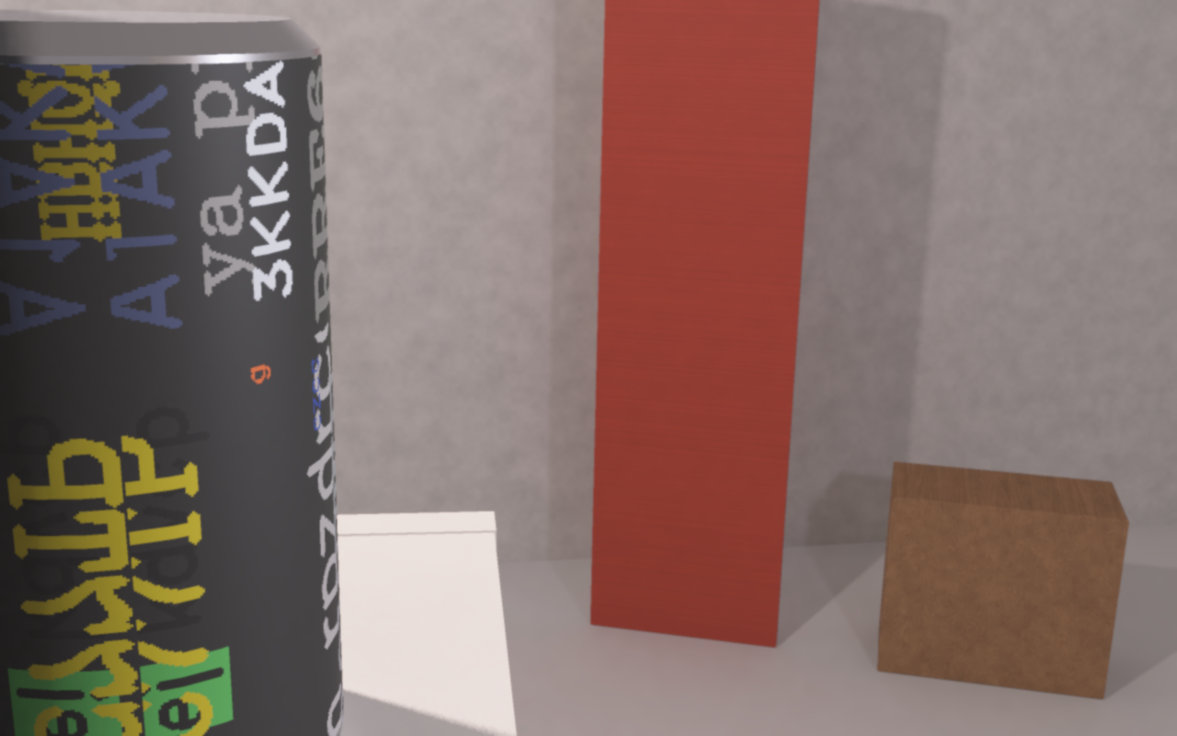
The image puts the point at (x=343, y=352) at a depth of 3.2 m.
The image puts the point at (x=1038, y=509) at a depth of 2.7 m.
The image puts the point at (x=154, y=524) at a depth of 0.2 m.
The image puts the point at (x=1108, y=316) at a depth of 3.5 m.
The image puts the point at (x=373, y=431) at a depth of 3.3 m.
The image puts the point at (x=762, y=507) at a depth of 2.9 m.
